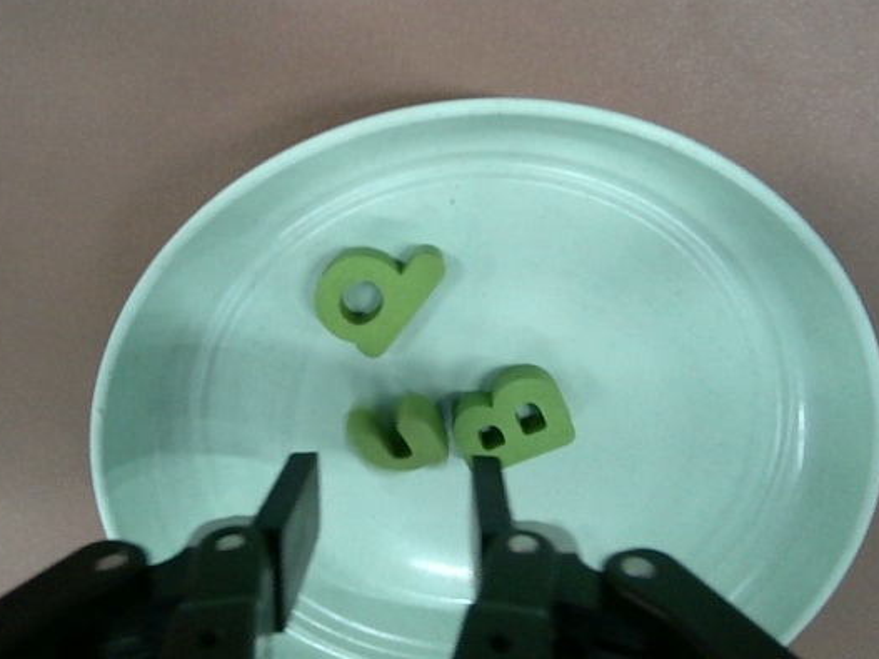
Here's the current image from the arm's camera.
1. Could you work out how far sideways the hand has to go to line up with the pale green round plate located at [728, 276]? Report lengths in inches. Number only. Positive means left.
-3.2
